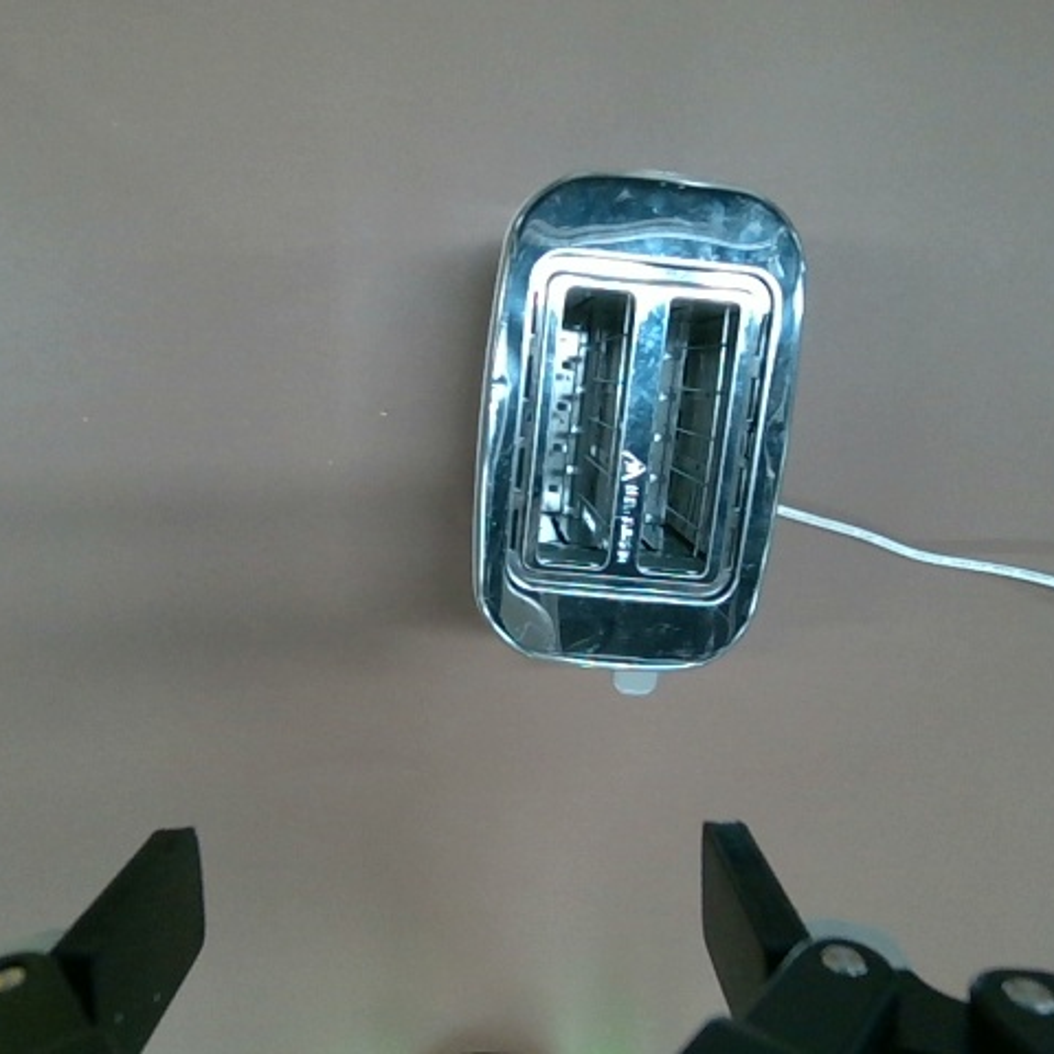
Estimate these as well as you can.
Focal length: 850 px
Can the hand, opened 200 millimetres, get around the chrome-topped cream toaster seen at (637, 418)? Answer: Yes
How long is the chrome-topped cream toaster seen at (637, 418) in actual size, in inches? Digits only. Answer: 9.7
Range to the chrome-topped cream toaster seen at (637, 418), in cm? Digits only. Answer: 42.3
